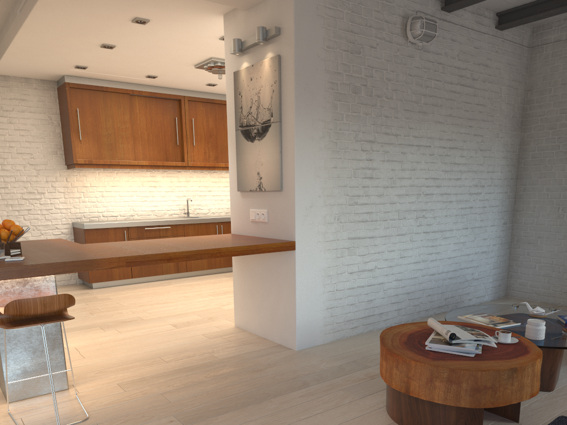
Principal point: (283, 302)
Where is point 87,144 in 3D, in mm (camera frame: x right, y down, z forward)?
(-2662, -2140, 6546)

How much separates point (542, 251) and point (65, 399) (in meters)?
5.18

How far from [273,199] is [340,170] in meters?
0.60

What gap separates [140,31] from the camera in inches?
182

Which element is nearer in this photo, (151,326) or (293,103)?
(293,103)

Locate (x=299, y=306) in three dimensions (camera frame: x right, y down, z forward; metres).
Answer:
(0.14, 0.03, 3.99)

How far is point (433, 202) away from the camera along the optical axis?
4802mm

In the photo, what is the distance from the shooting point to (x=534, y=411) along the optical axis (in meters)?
2.89

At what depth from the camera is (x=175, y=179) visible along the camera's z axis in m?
7.82

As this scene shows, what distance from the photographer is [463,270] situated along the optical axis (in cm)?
532

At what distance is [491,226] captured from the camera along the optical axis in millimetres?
5503

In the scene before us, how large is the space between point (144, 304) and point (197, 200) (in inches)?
114

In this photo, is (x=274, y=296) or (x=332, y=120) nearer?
(x=332, y=120)

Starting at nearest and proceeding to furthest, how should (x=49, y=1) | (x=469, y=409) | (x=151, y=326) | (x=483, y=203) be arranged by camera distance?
(x=469, y=409) → (x=49, y=1) → (x=151, y=326) → (x=483, y=203)

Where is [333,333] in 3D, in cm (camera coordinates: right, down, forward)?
(44, 27, 428)

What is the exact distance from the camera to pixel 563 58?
5113 mm

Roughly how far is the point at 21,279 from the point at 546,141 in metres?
5.39

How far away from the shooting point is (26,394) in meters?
3.15

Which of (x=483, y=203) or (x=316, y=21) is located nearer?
(x=316, y=21)

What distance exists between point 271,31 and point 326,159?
1023 millimetres

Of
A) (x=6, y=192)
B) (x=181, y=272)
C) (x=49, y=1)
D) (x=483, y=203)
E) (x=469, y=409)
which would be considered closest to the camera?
(x=469, y=409)

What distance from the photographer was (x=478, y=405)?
7.82 feet

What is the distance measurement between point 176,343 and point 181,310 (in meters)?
1.24
